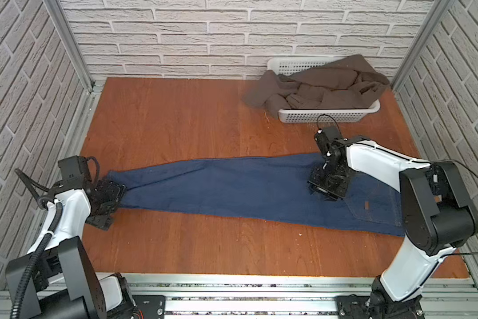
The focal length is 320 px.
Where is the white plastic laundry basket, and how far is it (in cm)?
(284, 66), 120.3 cm
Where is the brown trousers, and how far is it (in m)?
(350, 80), 1.151 m
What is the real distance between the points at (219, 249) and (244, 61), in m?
0.673
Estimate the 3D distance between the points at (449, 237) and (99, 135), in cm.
98.3
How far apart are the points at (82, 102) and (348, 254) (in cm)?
104.0
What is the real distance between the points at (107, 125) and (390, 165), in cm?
88.8
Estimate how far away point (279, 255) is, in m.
0.846
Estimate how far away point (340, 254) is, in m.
0.851
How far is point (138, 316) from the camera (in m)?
0.741
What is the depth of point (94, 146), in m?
1.061
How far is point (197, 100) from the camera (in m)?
1.202
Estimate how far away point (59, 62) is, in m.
1.068
